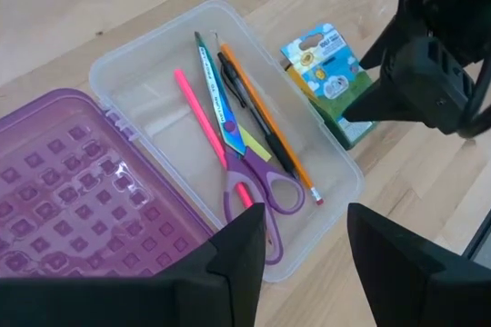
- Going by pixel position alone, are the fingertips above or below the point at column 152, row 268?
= above
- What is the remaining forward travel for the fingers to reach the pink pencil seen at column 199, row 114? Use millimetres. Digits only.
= 157
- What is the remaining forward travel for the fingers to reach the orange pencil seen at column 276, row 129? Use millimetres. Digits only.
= 179
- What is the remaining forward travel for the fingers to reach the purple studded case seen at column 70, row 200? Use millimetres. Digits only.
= 99
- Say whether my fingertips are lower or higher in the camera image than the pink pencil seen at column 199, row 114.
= lower
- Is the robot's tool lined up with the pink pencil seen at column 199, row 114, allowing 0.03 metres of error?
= no
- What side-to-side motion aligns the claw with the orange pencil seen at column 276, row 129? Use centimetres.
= 1.5 to the left
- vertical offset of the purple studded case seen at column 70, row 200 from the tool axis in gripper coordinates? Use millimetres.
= 43 down
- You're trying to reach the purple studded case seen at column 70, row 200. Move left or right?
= left
